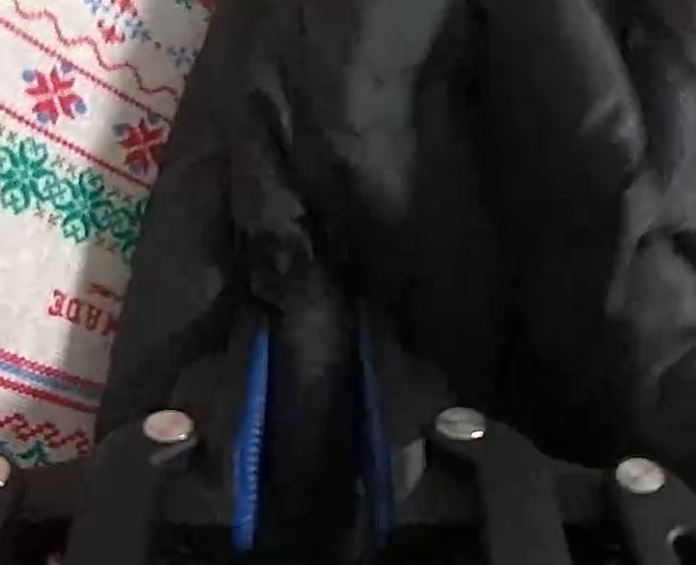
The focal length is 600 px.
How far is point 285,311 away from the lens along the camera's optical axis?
11.3 cm

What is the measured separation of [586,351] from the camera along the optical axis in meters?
0.109

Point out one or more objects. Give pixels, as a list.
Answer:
- black quilted jacket (495,98)

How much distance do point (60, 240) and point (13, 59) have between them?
0.047 m

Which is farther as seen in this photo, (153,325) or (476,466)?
(153,325)

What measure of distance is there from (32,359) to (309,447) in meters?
0.067

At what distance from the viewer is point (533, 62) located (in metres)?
0.126

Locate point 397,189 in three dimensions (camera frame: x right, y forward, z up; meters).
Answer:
(0.010, 0.115, 0.018)

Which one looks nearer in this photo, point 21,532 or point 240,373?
point 21,532

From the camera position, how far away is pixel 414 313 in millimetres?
117

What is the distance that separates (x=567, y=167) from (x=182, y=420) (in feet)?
0.290

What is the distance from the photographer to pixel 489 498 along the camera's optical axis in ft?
0.227

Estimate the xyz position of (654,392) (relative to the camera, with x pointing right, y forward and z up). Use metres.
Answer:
(0.058, 0.103, -0.023)

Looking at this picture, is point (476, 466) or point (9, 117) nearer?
point (476, 466)

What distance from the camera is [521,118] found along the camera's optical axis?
0.122 meters

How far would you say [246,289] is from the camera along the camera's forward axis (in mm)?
115

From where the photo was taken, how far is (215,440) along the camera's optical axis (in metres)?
0.077

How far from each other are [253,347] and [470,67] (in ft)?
0.270
